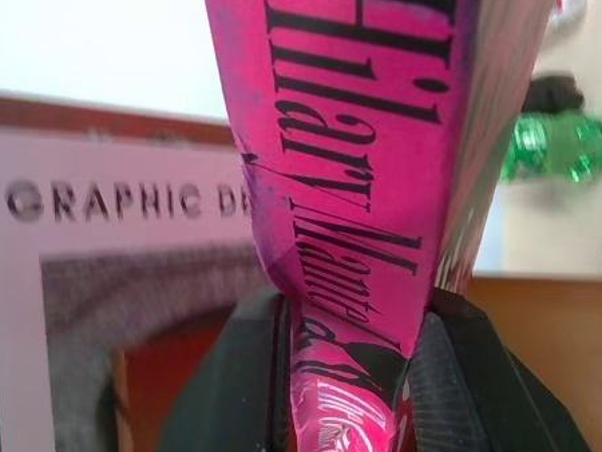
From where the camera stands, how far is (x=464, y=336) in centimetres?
7.3

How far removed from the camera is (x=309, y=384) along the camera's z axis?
103 millimetres

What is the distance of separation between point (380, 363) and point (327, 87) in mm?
52

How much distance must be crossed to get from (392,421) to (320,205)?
0.056 m

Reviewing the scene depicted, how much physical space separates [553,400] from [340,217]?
0.117ft

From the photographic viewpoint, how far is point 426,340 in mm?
82

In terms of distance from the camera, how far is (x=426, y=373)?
0.080 m

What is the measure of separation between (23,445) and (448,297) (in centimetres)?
12.1

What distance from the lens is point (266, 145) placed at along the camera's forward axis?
0.211 feet

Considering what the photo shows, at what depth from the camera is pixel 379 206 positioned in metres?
0.064

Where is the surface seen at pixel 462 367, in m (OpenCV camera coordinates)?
(0.021, 0.018, 0.067)

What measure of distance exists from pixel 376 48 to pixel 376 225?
0.072 ft

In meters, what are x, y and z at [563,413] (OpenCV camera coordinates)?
(0.033, 0.024, 0.064)

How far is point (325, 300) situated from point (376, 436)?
0.040 m

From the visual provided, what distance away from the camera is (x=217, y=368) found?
6.8 cm

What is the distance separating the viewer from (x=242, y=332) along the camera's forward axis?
76 millimetres

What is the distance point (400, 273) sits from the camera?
72mm

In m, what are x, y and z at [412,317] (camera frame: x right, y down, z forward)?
(0.017, 0.014, 0.078)
